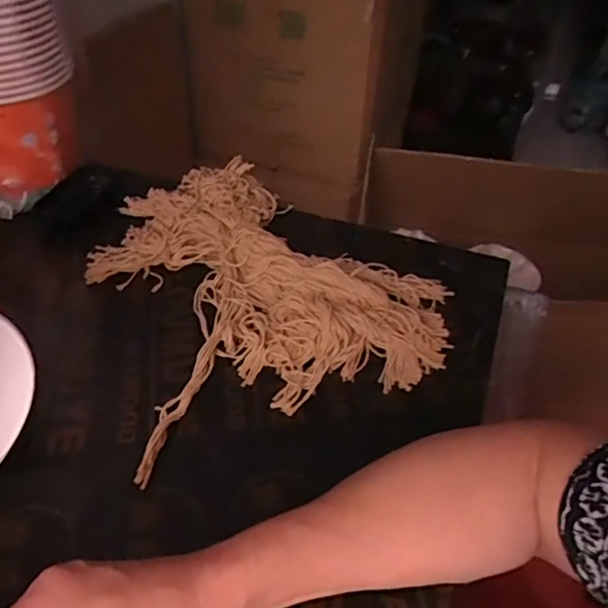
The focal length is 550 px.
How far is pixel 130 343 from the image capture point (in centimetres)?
48.5

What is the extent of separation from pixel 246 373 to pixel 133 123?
1.233 meters

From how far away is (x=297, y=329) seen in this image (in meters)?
0.478

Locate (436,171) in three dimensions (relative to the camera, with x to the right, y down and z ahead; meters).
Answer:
(0.254, -0.255, 1.057)

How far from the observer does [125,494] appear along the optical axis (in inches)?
14.77

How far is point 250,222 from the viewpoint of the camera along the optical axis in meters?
0.562

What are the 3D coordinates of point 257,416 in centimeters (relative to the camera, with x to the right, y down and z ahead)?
(-3.6, 8.8, 42.9)

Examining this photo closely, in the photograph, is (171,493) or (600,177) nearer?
(171,493)

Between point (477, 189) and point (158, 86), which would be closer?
point (477, 189)

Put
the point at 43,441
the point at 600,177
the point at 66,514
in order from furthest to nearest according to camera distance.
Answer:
the point at 600,177 > the point at 43,441 > the point at 66,514

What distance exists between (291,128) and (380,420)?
3.614 feet

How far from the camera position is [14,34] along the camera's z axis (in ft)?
1.675

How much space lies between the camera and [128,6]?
50.97 inches

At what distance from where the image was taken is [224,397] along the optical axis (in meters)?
0.442

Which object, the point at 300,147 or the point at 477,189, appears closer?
the point at 477,189

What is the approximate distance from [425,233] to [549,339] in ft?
1.624

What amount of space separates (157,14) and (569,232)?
3.505ft

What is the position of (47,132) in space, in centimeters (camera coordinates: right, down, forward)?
(-26.9, -18.0, 57.8)

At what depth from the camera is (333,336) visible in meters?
0.468

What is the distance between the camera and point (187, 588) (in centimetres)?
26.9

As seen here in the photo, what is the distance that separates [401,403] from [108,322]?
27.0 cm

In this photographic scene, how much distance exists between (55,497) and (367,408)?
23.6 cm

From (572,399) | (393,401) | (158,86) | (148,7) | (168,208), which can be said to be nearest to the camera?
(393,401)
